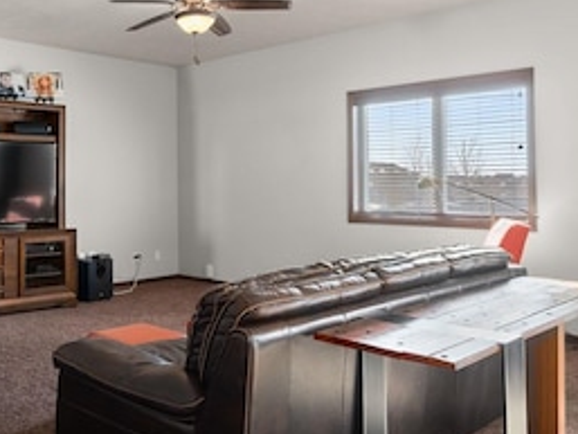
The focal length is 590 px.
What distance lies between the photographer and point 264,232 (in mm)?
6608

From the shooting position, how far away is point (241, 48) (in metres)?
6.48

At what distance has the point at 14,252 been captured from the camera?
5086 millimetres

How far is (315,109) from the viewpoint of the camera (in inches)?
246

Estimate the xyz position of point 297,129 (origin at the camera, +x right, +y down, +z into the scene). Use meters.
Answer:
(0.02, -0.92, 6.37)

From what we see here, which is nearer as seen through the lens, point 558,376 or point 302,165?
point 558,376

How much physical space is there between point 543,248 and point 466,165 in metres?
0.88

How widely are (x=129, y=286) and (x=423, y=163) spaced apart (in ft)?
10.9

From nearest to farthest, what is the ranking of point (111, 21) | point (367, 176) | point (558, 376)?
point (558, 376) < point (111, 21) < point (367, 176)

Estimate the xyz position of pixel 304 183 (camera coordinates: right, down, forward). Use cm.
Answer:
(9, -35, 633)

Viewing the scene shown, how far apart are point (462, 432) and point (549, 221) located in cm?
263

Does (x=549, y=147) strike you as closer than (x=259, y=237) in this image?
Yes

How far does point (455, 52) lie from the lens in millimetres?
5523

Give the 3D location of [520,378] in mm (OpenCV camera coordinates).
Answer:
(648, 482, 2029)

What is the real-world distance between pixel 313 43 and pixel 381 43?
716mm

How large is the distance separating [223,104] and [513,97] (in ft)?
9.68

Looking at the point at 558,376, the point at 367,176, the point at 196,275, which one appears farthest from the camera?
the point at 196,275

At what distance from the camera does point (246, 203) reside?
673 cm

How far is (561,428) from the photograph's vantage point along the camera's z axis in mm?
2843

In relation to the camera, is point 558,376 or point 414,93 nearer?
point 558,376

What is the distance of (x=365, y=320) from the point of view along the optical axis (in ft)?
7.07

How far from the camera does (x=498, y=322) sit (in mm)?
2250

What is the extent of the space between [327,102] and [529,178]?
6.25ft
